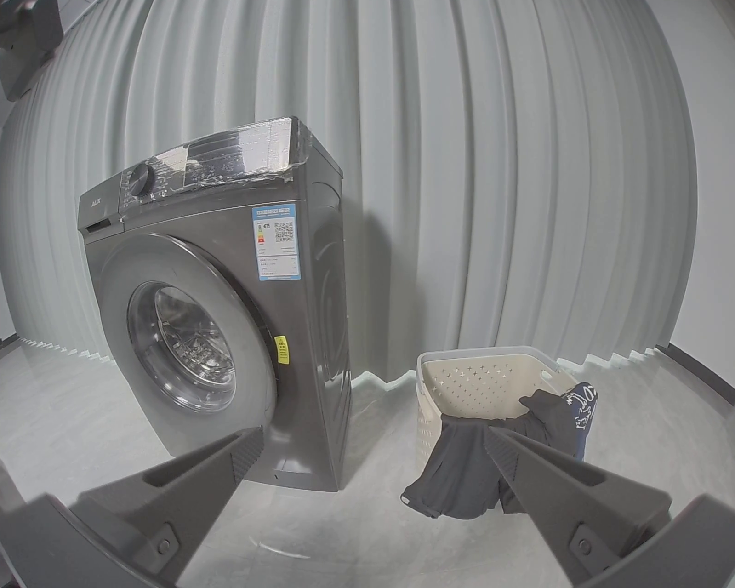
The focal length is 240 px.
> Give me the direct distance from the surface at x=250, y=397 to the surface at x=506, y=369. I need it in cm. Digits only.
67.2
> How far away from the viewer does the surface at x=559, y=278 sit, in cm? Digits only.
88.9
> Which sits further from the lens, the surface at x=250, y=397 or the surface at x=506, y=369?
surface at x=506, y=369
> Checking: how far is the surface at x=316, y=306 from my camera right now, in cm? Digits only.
39.0
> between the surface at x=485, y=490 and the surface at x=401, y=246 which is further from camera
surface at x=401, y=246
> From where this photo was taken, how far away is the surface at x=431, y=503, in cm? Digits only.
40.5
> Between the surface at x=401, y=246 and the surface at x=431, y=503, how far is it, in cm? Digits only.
77.9
